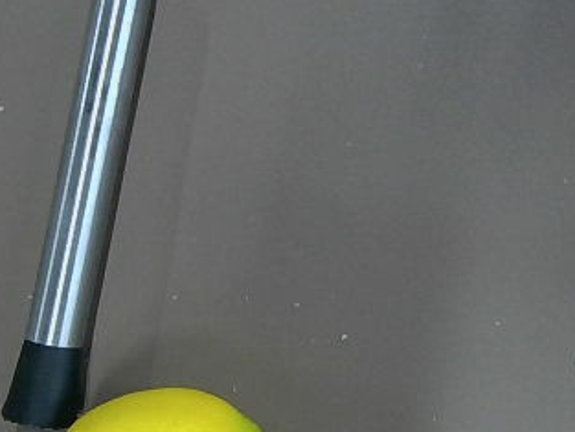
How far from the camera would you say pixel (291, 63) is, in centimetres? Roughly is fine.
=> approx. 37 centimetres
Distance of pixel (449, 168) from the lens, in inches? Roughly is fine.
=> approx. 14 inches
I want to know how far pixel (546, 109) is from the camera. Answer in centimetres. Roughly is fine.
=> approx. 35 centimetres
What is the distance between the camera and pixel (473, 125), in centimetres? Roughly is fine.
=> approx. 36 centimetres
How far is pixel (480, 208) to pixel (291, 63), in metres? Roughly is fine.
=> approx. 0.10 metres
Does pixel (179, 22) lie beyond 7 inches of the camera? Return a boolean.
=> true
